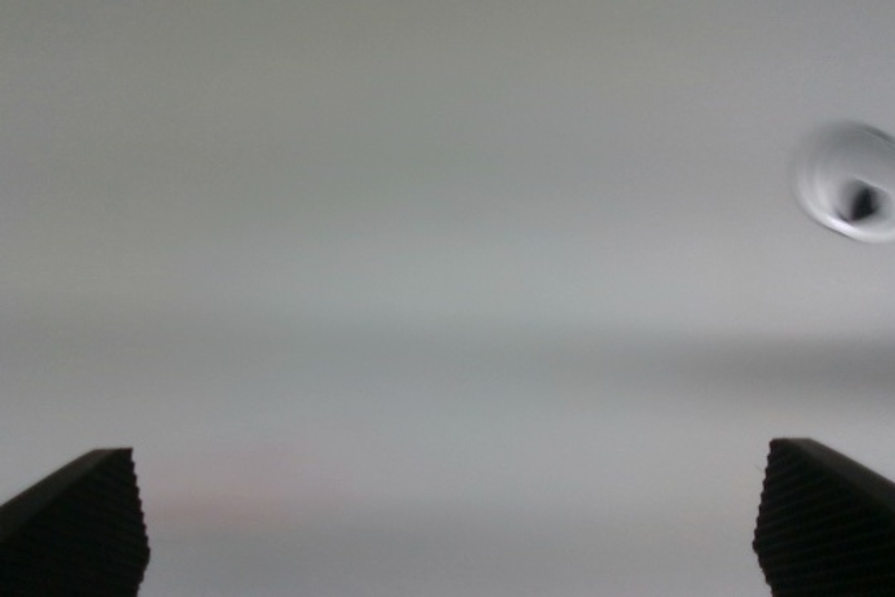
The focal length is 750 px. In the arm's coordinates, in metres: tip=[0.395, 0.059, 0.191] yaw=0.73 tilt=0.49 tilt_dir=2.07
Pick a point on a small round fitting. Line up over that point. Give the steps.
Small round fitting: at (856, 184)
Where the gripper would land: (383, 432)
Error right in the picture ~ 0.219 m
Error up in the picture ~ 0.114 m
Picture right, in the arm's axes = (cos(yaw), sin(yaw)) = (cos(0.73), sin(0.73)) = (0.745, 0.667)
Picture up, in the arm's axes = (-sin(yaw), cos(yaw)) = (-0.667, 0.745)
Move = error right * picture right + error up * picture up = 0.219 * (0.745, 0.667) + 0.114 * (-0.667, 0.745) = (0.087, 0.231) m
New position = tip + move = (0.395, 0.059) + (0.087, 0.231) = (0.482, 0.290) m
Length of the move = sqrt(0.087**2 + 0.231**2) = 0.247 m
Lined up before moving (within 0.02 m)? 0.247 >= 0.02, so no
